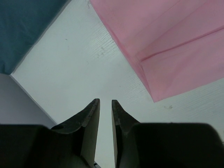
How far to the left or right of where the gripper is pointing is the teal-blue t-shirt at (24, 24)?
Left: 16.7 cm.
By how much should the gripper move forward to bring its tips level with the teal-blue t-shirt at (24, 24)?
Around 18.3 cm.
